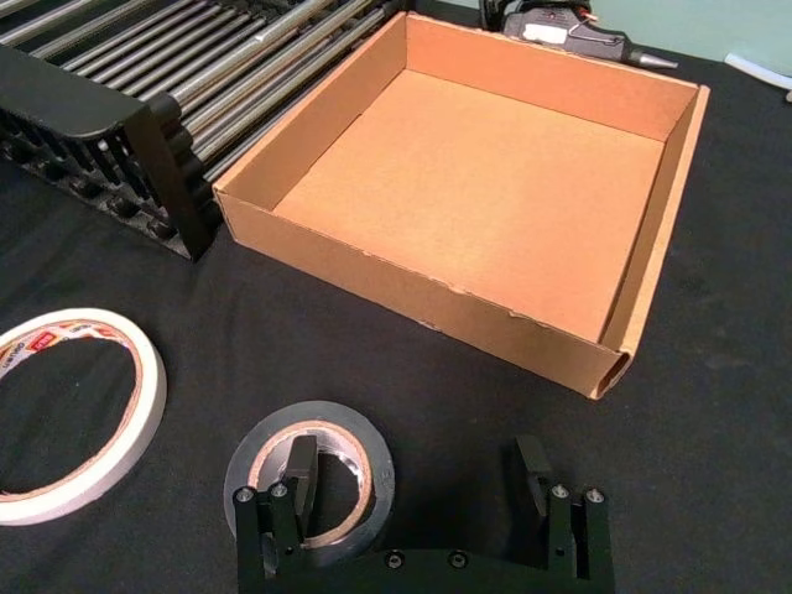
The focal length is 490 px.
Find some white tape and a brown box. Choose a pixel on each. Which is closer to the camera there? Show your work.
White tape: pixel (83, 485), depth ≈ 18.4 cm
Brown box: pixel (483, 182), depth ≈ 28.9 cm
Comparison: 18.4 < 28.9
Answer: white tape
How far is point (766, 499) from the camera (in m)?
0.19
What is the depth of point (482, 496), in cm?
18.8
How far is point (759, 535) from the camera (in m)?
0.18
